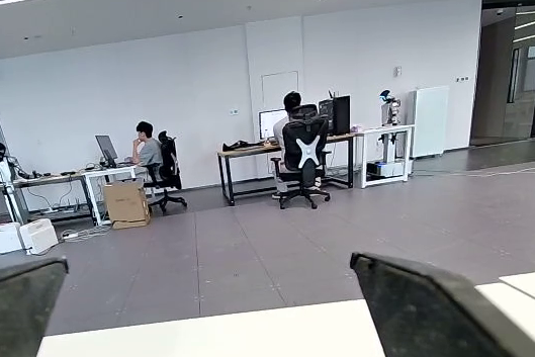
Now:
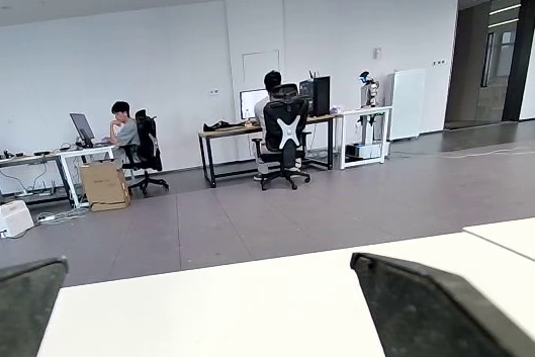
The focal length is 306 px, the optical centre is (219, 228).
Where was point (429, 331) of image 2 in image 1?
on the gripper
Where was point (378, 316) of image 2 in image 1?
on the gripper
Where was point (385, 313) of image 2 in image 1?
on the gripper
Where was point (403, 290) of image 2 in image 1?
on the gripper
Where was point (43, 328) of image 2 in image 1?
on the gripper
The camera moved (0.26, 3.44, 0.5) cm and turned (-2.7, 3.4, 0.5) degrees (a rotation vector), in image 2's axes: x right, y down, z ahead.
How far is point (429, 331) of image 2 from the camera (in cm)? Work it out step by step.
In image 1: it moves with the camera, so can't triangulate
Depth ≈ 6.7 cm
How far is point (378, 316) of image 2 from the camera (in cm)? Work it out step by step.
In image 1: it moves with the camera, so can't triangulate
Depth ≈ 8.6 cm
